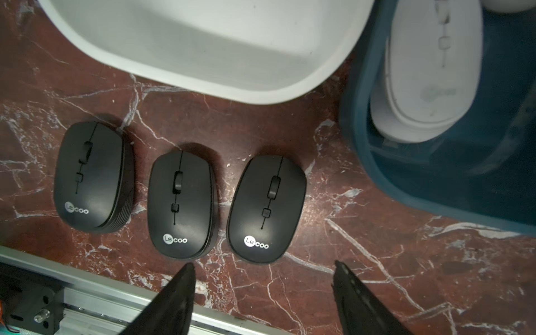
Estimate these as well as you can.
- Suppose you stand behind the camera facing the same way. Which shoulder, right or left, is the white mouse located at [432, 63] farther from?
- Left
- After turning the image a quarter turn clockwise, would the white mouse located at [432, 63] sit below or above the black mouse located at [267, 206]?
- Below
